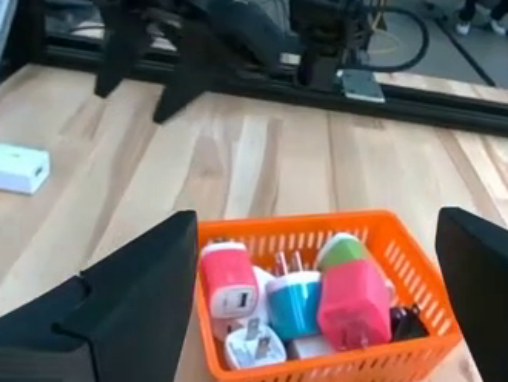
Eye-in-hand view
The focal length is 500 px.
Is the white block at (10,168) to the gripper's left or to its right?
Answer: Left.
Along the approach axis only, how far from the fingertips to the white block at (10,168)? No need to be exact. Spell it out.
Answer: Two hundred sixty-eight millimetres.
